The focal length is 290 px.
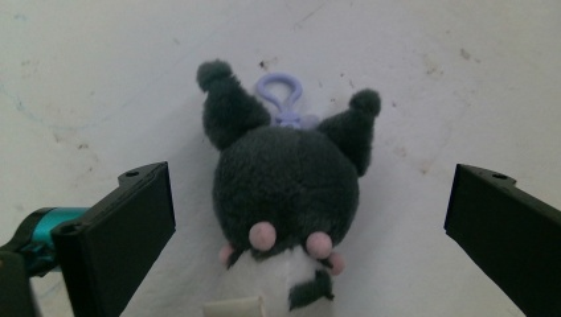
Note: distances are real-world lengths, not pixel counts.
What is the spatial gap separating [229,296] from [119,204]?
5.2cm

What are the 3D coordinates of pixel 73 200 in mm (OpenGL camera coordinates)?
(-108, -22, -148)

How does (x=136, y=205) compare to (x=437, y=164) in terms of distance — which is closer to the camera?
(x=136, y=205)

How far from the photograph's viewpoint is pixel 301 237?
0.107 metres

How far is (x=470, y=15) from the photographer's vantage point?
219 millimetres

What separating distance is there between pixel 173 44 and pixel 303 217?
0.474 feet

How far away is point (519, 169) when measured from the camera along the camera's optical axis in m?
0.182

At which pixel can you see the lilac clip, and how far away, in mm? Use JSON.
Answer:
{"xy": [283, 99], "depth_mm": 179}

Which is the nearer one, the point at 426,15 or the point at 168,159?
the point at 168,159

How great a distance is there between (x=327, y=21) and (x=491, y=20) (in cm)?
13.1

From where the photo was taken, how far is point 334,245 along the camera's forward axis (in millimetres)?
115

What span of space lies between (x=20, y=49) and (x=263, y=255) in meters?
0.193

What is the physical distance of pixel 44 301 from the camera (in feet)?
0.385

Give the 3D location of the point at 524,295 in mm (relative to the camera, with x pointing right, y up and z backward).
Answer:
(59, -33, -69)

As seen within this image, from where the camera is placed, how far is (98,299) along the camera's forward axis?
5.9 cm

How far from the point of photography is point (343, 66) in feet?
0.629

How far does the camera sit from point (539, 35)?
220mm

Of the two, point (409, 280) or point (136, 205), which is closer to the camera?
point (136, 205)
